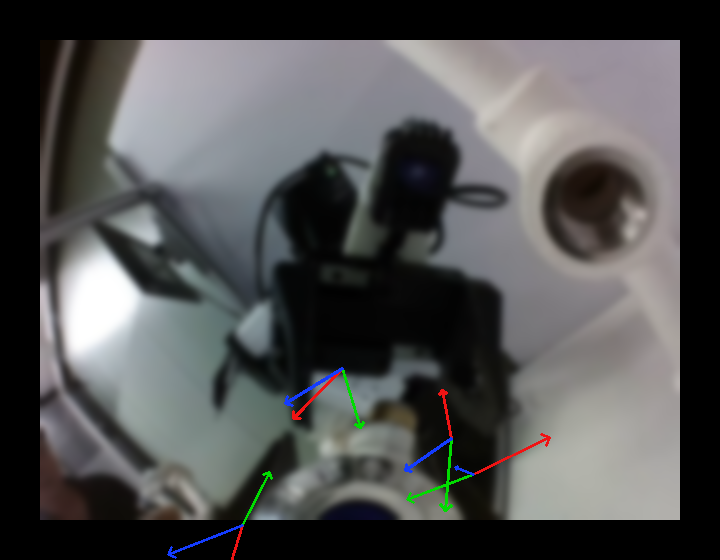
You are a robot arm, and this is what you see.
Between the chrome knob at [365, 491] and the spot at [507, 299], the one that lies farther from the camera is the spot at [507, 299].
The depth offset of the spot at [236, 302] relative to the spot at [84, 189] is -28 in.
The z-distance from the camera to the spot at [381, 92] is 17 in.
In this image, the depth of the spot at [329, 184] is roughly 9 in.
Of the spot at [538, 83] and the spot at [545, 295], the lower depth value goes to the spot at [538, 83].
